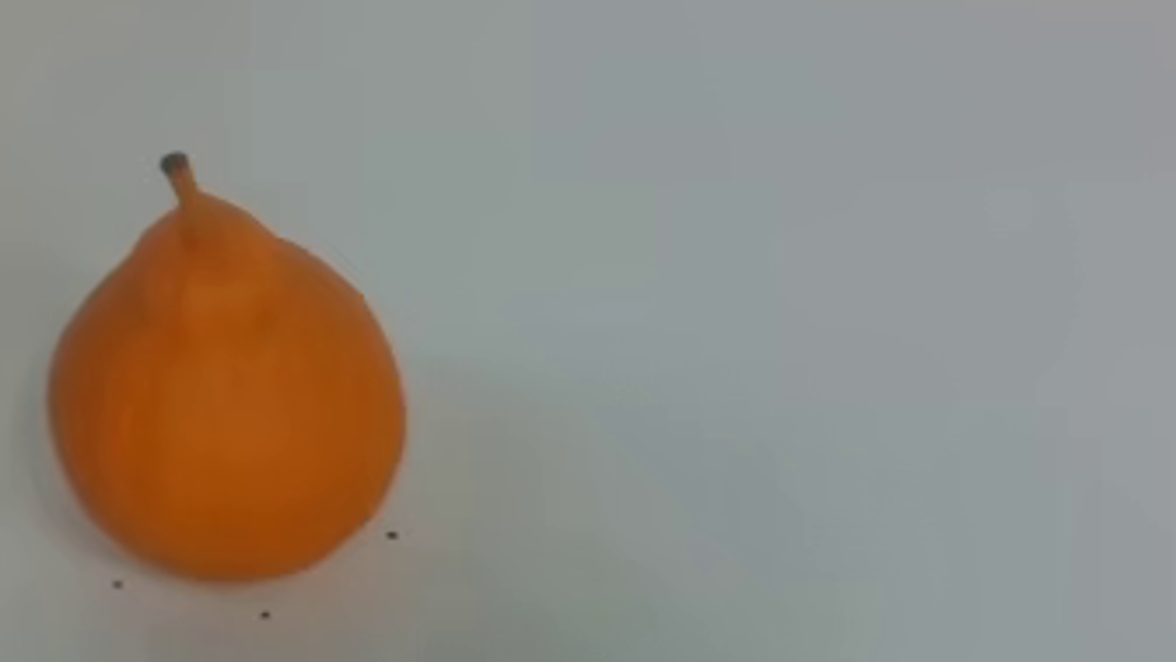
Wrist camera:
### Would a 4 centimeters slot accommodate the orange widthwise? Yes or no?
no

